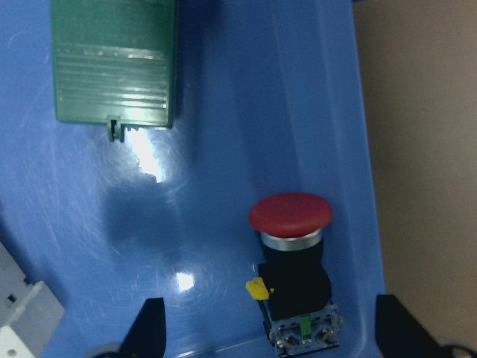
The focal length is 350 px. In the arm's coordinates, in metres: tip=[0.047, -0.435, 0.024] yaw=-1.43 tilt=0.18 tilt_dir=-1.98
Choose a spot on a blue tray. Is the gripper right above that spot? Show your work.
Blue tray: pixel (223, 224)
Where the gripper would land: (265, 300)
Offset right in the image ~ -0.017 m
Offset up in the image ~ 0.031 m
Image right, in the arm's axes = (cos(yaw), sin(yaw)) = (cos(-1.43), sin(-1.43)) = (0.140, -0.990)
Image up, in the arm's axes = (-sin(yaw), cos(yaw)) = (0.990, 0.140)
Move = offset right * image right + offset up * image up = -0.017 * (0.140, -0.990) + 0.031 * (0.990, 0.140) = (0.028, 0.021) m
Target = tip + move = (0.047, -0.435) + (0.028, 0.021) = (0.075, -0.414) m
Distance to move = sqrt(0.028**2 + 0.021**2) = 0.035 m
Lined up (within 0.02 m)? 0.035 >= 0.02, so no
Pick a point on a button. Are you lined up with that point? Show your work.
Button: pixel (291, 216)
Where the gripper would land: (265, 300)
Offset right in the image ~ 0.011 m
Offset up in the image ~ 0.041 m
Image right, in the arm's axes = (cos(yaw), sin(yaw)) = (cos(-1.43), sin(-1.43)) = (0.140, -0.990)
Image up, in the arm's axes = (-sin(yaw), cos(yaw)) = (0.990, 0.140)
Move = offset right * image right + offset up * image up = 0.011 * (0.140, -0.990) + 0.041 * (0.990, 0.140) = (0.042, -0.005) m
Target = tip + move = (0.047, -0.435) + (0.042, -0.005) = (0.089, -0.440) m
Distance to move = sqrt(0.042**2 + (-0.005)**2) = 0.042 m
Lined up (within 0.02 m)? 0.042 >= 0.02, so no
